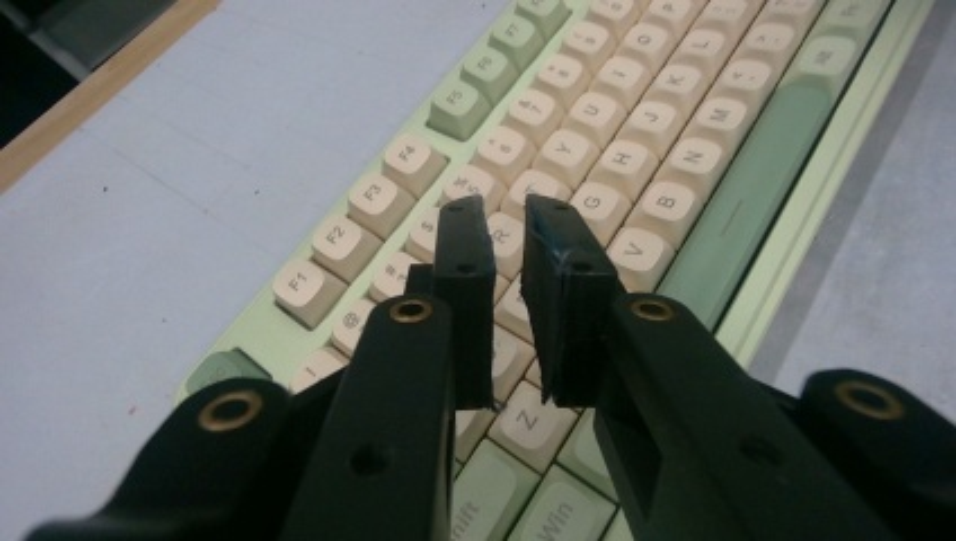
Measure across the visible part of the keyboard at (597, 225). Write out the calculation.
Actual span ~ 13.9 cm
Edge pixels: (419, 108), (760, 333)
Apparent span = sqrt((760 - 419)**2 + (333 - 108)**2) = 409 px
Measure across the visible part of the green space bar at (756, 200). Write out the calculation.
Actual span ~ 1.7 cm
Edge pixels: (722, 181), (777, 212)
Apparent span = sqrt((777 - 722)**2 + (212 - 181)**2) = 63 px
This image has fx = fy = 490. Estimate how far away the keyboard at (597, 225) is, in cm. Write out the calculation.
Depth = focal length * actual span / apparent span = 490 * 13.9 / 409 = 16.7 cm
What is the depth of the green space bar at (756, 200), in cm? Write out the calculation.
Depth = focal length * actual span / apparent span = 490 * 1.7 / 63 = 13.2 cm
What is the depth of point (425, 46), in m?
0.261
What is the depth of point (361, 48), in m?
0.275
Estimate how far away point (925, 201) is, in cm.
15.5
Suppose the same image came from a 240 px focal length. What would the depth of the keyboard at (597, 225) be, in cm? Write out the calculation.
Depth = focal length * actual span / apparent span = 240 * 13.9 / 409 = 8.2 cm
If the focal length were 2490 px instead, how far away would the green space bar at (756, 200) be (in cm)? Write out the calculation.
Depth = focal length * actual span / apparent span = 2490 * 1.7 / 63 = 67.2 cm
